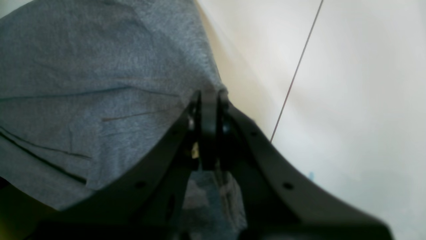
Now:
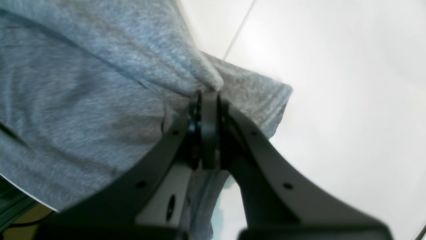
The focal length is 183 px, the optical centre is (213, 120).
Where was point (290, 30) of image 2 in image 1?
[341, 73]
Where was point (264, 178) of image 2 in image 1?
on the gripper
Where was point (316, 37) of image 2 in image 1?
[372, 72]
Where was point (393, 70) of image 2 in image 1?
out of view
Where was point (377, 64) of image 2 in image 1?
out of view
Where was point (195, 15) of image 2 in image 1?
[246, 83]
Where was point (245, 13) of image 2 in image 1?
[291, 69]
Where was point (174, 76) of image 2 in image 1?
hidden
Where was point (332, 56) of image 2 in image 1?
[396, 86]
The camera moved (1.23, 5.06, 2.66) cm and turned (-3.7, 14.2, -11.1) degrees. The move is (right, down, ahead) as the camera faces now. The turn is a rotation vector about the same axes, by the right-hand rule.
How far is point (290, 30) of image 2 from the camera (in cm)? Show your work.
Match in image 1: (341, 73)
Lens distortion: small
Without the rotation = (341, 73) rotated by (3.7, -14.2, 11.1) degrees = (290, 86)
Parallax in y = 86 − 30 = 56 px
Pixels from centre = 86 − 120 = -34 px
Depth = (focal length × move down − pixels from centre × move ahead) ÷ parallax = (183 × 5.06 − (-34) × 2.66) ÷ 56 = (925.98 − (-90.44)) ÷ 56 = 1016.42 ÷ 56 = 18.2 cm
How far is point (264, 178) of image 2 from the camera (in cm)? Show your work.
Match in image 1: it moves with the camera, so can't triangulate
Depth by eye ≈ 6.2 cm
